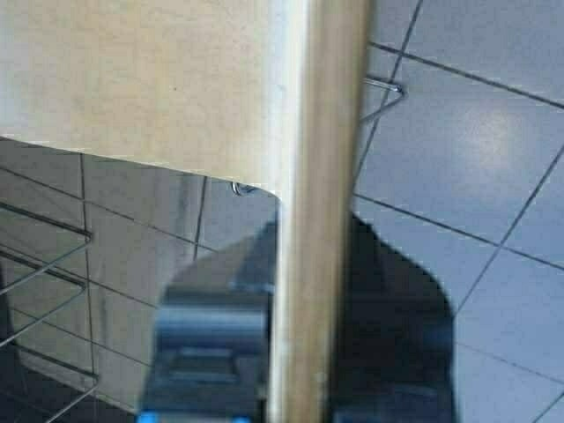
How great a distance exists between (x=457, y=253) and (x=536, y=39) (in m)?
0.421

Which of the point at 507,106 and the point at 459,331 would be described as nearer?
the point at 507,106

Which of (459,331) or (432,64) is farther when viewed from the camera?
(459,331)

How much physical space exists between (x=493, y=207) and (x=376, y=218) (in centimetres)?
20.8

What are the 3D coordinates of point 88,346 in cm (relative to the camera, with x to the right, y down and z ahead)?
(-59.5, 41.0, 155.4)

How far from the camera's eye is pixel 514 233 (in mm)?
1008

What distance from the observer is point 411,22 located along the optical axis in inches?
32.70

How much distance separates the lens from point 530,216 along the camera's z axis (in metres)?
0.980

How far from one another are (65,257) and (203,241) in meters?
0.380

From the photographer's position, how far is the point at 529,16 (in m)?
0.787

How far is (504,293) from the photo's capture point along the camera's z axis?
109.5cm

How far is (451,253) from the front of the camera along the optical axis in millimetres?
1066

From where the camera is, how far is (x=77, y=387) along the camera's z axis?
1.707m

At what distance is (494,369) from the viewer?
1.231 m

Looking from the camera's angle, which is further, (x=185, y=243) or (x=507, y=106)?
(x=185, y=243)

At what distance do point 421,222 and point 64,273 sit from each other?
0.872 meters

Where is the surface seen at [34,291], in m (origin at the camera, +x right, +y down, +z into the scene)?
(-0.693, 0.241, 1.451)

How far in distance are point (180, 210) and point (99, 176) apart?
0.583ft

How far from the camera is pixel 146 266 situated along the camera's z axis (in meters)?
1.290

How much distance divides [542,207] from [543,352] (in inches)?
14.57

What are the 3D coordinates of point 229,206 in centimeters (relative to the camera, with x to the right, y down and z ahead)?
(-15.1, 1.9, 112.2)
